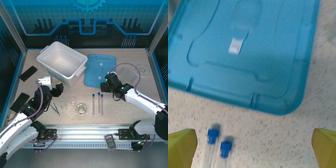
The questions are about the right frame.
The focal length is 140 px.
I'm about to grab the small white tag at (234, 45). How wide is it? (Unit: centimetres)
1.9 cm
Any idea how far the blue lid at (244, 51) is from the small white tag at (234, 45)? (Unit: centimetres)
2.0 cm
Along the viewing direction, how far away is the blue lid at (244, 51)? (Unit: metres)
0.234 m
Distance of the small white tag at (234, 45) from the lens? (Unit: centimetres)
23.8 cm
